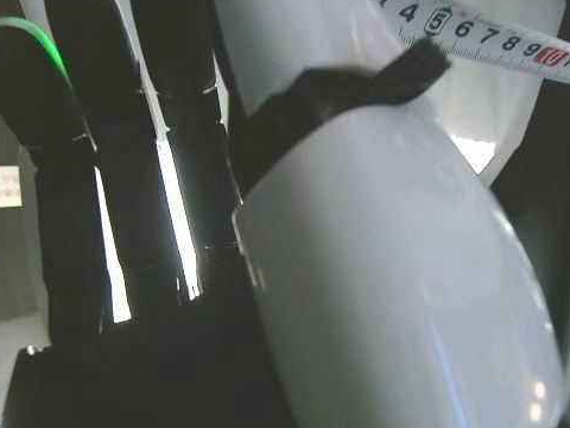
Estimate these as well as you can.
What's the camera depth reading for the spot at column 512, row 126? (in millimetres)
604
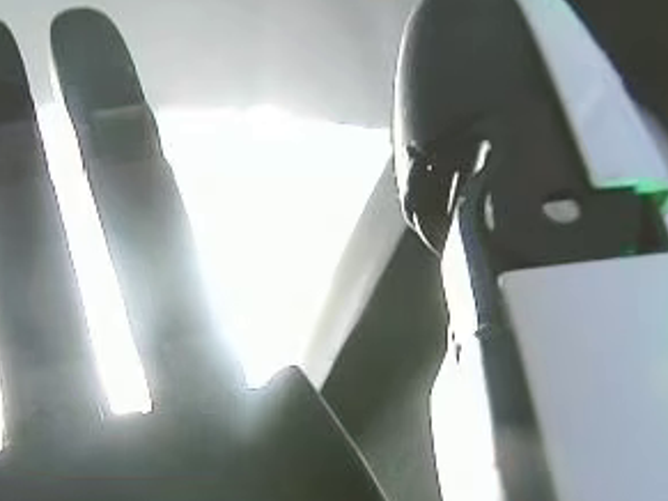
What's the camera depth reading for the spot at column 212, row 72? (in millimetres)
535
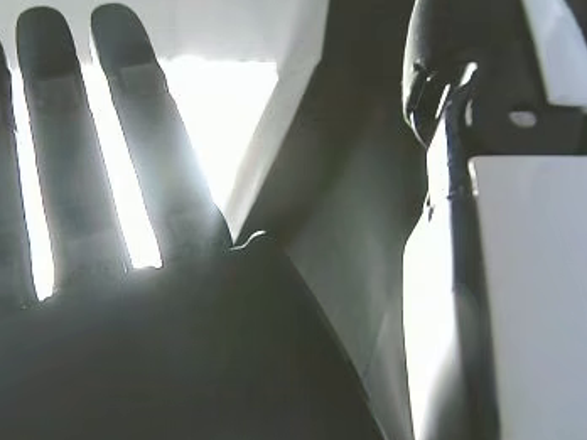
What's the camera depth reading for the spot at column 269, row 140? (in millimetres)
701
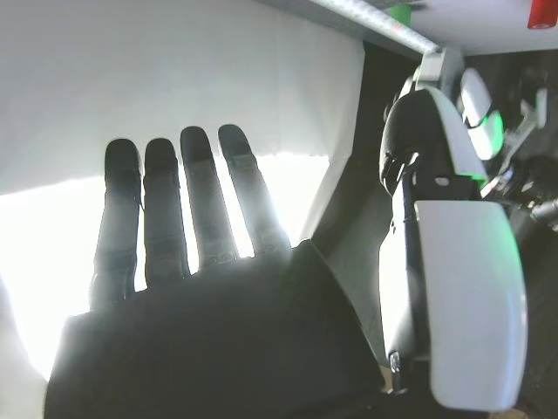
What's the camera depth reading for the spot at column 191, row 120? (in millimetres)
385
